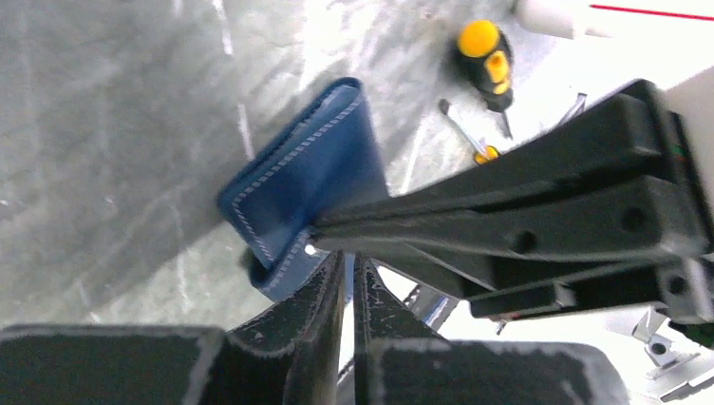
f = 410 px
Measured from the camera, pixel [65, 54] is 0.096 meters away.
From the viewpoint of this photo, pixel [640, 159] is 0.125 meters away.
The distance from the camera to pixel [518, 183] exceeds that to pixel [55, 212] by 0.034 meters.
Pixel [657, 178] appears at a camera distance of 0.124 meters.
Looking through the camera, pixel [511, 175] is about 0.143 meters away.
